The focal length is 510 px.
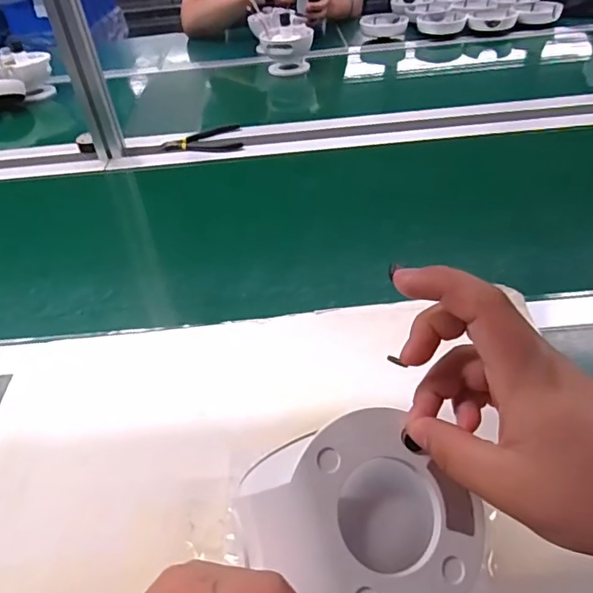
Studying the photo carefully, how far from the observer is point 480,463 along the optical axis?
195mm

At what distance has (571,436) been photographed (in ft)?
0.56

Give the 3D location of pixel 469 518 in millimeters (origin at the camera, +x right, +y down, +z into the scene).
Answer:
(79, 102, 232)

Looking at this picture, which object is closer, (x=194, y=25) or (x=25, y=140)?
(x=25, y=140)

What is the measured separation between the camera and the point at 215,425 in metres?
0.42

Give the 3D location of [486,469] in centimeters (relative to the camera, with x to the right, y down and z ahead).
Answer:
(7.2, 6.6, 19.2)

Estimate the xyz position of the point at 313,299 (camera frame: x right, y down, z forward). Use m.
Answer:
(0.018, 0.003, 0.546)

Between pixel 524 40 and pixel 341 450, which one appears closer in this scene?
pixel 341 450

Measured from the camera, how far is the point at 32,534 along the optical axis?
0.36 metres

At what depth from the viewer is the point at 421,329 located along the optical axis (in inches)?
8.72

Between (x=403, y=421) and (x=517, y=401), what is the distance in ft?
0.22

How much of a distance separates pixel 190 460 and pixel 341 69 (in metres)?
1.37

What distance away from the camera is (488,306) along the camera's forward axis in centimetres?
18.7

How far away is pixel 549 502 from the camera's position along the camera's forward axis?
0.17m

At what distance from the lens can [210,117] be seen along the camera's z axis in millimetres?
1252

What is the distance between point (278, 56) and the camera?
115.5cm

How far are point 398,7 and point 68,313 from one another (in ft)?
4.37

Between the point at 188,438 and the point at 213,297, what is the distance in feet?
0.61

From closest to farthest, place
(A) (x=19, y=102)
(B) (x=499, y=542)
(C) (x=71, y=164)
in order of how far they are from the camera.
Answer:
1. (B) (x=499, y=542)
2. (C) (x=71, y=164)
3. (A) (x=19, y=102)

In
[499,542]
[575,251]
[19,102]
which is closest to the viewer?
[499,542]

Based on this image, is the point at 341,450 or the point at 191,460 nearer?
the point at 341,450

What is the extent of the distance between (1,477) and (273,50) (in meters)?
1.03

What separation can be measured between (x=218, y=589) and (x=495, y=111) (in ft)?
3.10
